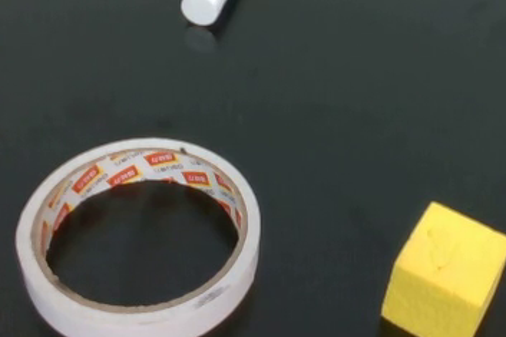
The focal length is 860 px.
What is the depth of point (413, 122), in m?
0.435
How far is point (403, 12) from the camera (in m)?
0.504
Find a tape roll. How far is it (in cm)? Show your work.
Location: (171, 323)
Opposite edges: (16, 245), (258, 245)
Size in the image = 258 - 16 = 242 px
Real size ≈ 9.2 cm
Distance from the camera = focal length * real size / size in the image = 860 * 9.2 / 242 = 32.7 cm
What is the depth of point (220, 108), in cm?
42.7
